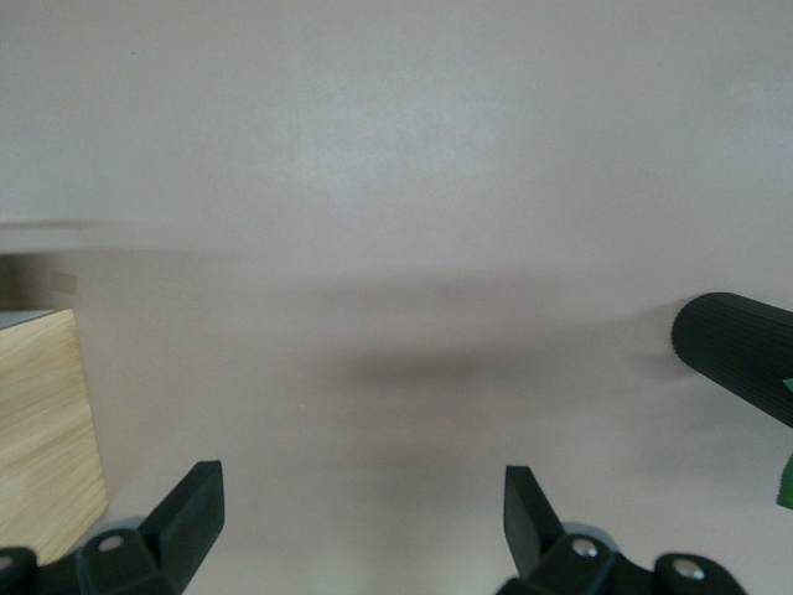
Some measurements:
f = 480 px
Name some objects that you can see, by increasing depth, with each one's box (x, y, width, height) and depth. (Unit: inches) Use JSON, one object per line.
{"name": "black cylinder", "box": [672, 293, 121, 135], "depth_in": 17.1}
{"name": "light wooden block", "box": [0, 310, 108, 254], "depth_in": 20.0}

